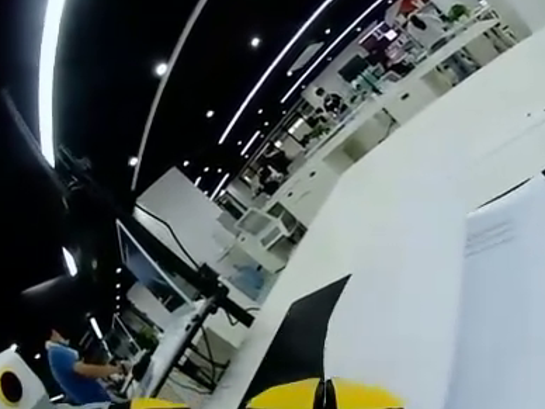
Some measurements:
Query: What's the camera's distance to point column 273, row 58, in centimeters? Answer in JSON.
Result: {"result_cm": 490.3}
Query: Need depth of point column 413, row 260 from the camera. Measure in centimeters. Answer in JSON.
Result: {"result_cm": 30.1}
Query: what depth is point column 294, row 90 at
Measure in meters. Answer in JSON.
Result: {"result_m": 6.106}
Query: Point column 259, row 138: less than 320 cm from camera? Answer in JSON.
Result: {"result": false}
